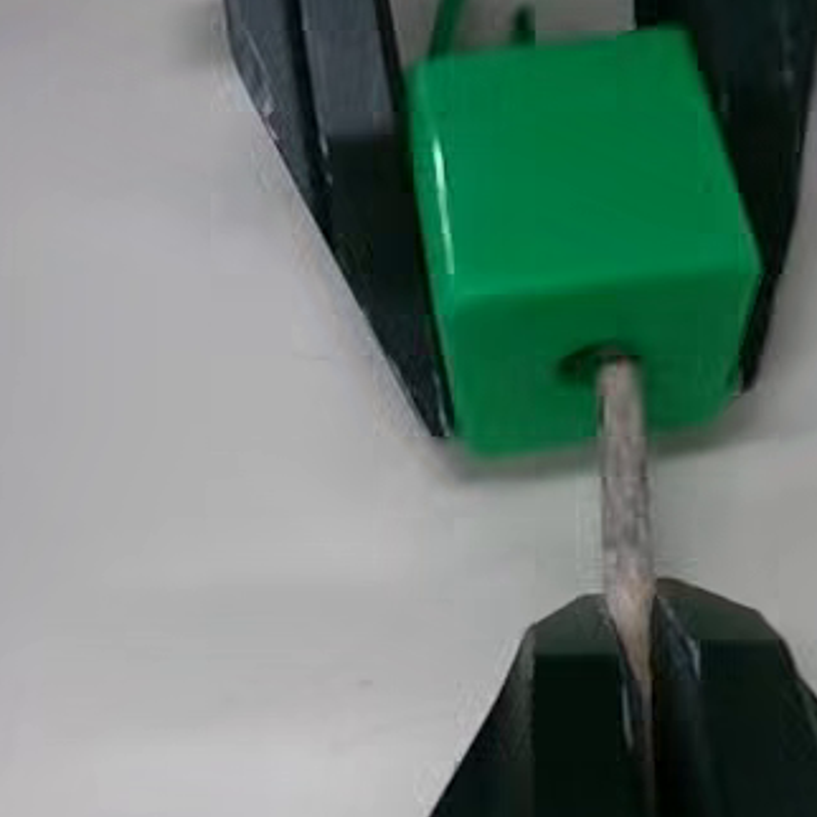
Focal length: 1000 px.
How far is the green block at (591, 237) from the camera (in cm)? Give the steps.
Physical span ≈ 3.0 cm
Endpoints: (430, 262), (743, 214)
Apparent span = √((743 − 430)² + (262 − 214)²) = 317 px
Depth = focal length × physical span / apparent span = 1000 × 3.0 / 317 = 9.5 cm
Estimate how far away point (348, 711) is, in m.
0.108
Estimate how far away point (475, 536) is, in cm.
11.6
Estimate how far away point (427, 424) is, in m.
0.109
